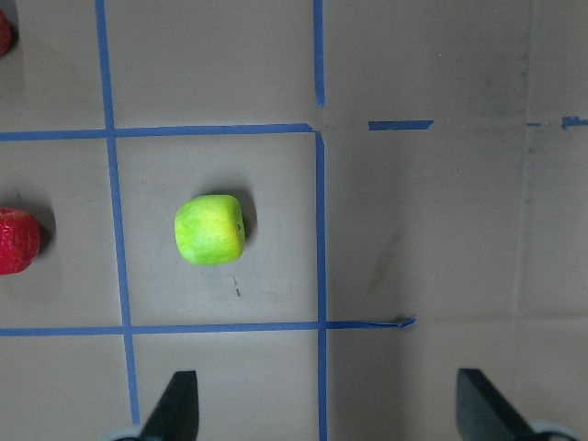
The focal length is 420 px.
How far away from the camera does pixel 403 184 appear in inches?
19.51

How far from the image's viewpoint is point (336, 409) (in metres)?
0.540

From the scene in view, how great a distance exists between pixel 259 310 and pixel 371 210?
18.2 cm

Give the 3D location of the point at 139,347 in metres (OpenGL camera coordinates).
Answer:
(-0.197, -0.159, -0.527)

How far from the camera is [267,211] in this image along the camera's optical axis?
19.74 inches

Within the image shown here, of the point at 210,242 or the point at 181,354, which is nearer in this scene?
the point at 210,242

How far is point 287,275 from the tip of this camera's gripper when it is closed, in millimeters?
354

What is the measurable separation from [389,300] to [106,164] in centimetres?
37.2

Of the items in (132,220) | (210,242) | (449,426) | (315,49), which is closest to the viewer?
(210,242)

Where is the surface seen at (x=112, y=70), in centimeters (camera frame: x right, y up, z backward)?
(-20.8, 16.8, -47.5)

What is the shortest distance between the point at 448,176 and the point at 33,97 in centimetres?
48.3

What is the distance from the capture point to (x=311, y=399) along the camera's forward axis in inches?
21.18

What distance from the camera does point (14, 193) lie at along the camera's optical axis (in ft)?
1.631

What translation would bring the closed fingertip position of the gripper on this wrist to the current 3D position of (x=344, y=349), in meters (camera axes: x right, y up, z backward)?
(0.045, -0.103, -0.367)

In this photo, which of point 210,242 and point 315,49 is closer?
point 210,242

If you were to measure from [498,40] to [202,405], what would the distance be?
558 mm

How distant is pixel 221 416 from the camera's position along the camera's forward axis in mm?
542

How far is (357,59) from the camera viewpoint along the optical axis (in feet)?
1.554

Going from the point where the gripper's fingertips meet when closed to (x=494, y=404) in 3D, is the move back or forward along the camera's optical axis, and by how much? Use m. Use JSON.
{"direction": "back", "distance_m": 0.041}

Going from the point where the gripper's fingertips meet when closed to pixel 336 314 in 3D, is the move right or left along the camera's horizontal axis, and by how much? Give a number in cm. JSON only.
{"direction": "right", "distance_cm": 3.6}

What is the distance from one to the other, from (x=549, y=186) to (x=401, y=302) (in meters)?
0.220

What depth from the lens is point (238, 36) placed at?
470 millimetres

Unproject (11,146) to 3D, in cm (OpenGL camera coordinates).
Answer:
(-33.1, 8.5, -48.8)

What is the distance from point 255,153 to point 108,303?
10.10 inches

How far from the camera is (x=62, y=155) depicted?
49.0 cm

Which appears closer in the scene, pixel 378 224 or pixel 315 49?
pixel 315 49

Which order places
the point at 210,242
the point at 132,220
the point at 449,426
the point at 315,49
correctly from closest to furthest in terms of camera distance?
the point at 210,242, the point at 315,49, the point at 132,220, the point at 449,426
